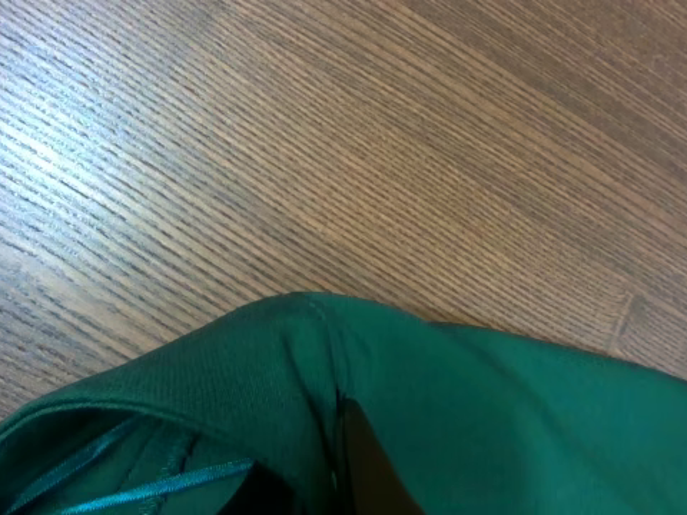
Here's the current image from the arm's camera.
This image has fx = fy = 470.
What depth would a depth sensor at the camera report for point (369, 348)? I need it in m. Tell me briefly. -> Maybe 0.133 m.
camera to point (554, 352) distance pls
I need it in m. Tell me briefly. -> 0.151 m or so.
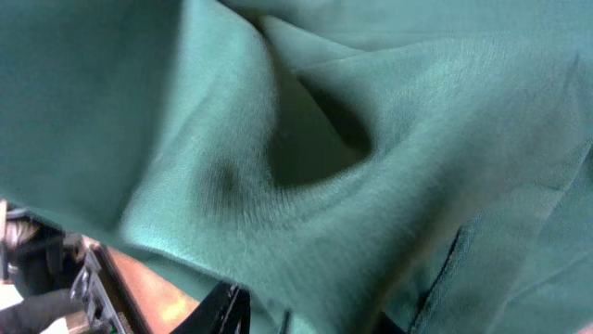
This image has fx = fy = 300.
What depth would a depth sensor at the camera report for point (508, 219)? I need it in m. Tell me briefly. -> Maybe 0.131 m.
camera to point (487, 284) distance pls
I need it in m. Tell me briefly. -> 0.133 m or so.
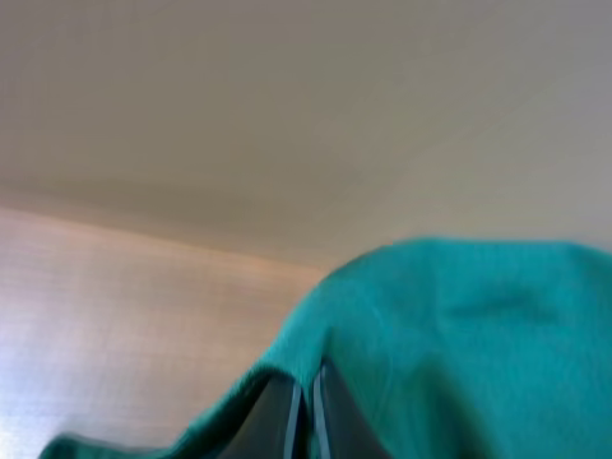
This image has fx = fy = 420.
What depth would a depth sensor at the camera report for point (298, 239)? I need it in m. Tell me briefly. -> Maybe 0.578 m.
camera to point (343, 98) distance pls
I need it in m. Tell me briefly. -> 0.416 m or so.
